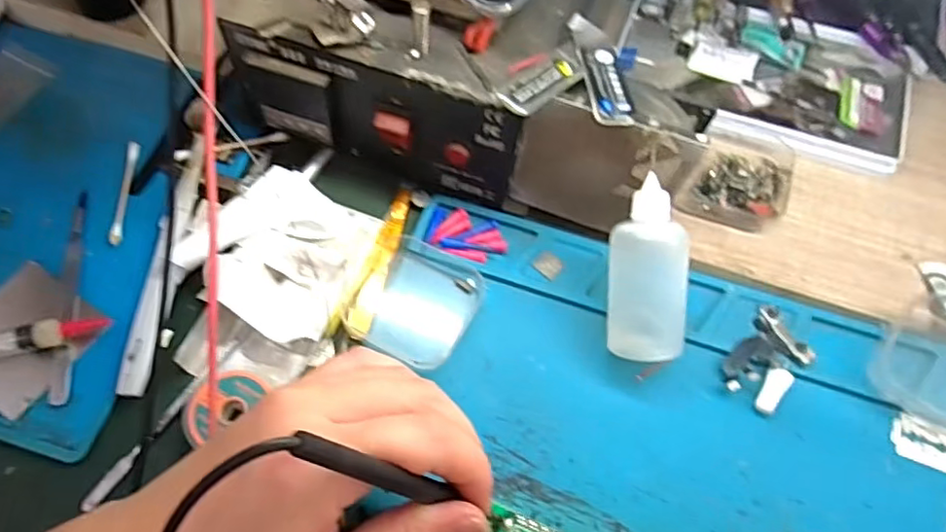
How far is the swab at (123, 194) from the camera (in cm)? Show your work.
Endpoints: (134, 141), (113, 246)
Real size ≈ 6.3 cm
Apparent size = √((134 − 113)² + (246 − 141)²) = 107 px
Focal length ≈ 610 px
Distance = focal length × real size / apparent size = 610 × 6.3 / 107 = 35.9 cm
